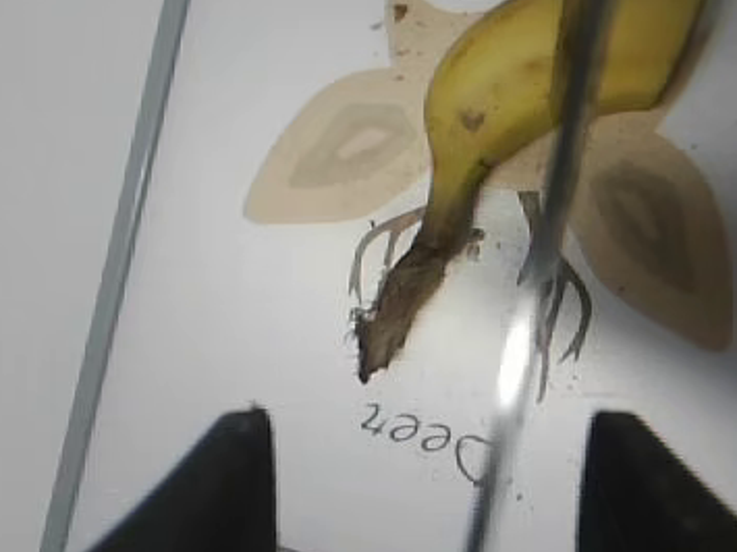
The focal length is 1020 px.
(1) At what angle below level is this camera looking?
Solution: around 74 deg
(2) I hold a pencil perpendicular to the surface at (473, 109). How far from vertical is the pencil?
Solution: around 12 deg
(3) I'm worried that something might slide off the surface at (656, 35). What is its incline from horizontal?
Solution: around 14 deg
